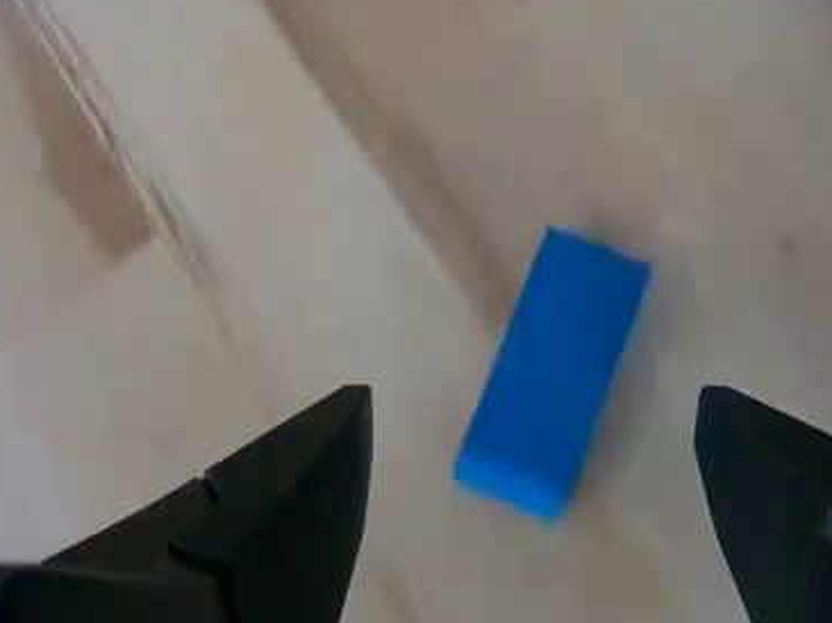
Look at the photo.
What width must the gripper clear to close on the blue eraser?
0.021 m
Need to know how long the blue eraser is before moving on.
0.050 m
